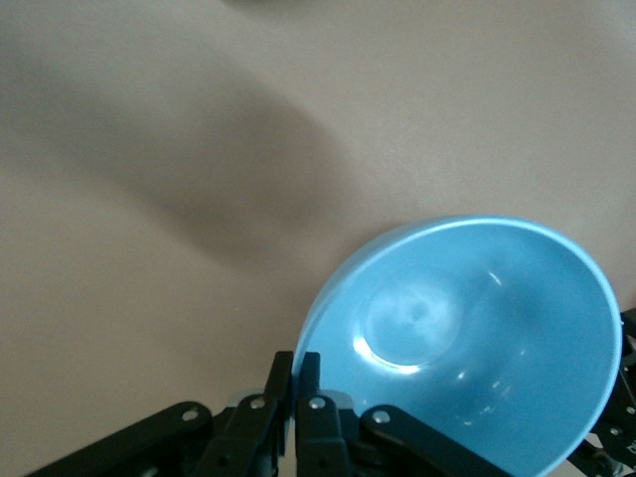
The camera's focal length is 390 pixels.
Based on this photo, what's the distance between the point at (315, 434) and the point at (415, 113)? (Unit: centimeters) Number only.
27.0
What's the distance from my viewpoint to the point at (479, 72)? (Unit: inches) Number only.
11.9
